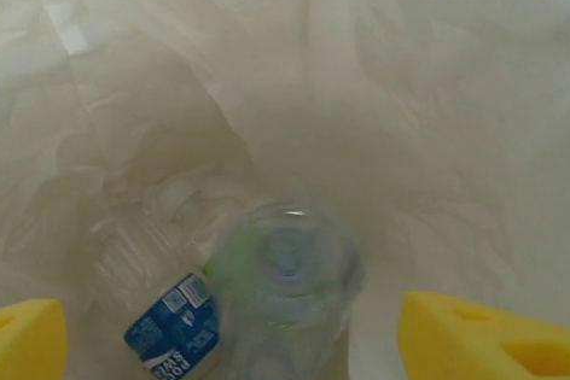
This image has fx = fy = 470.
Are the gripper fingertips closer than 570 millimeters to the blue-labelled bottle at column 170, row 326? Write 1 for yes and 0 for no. 1
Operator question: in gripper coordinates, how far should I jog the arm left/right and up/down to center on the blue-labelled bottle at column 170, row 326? left 36 millimeters, then down 167 millimeters
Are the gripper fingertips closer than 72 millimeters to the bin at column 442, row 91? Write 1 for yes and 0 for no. 0
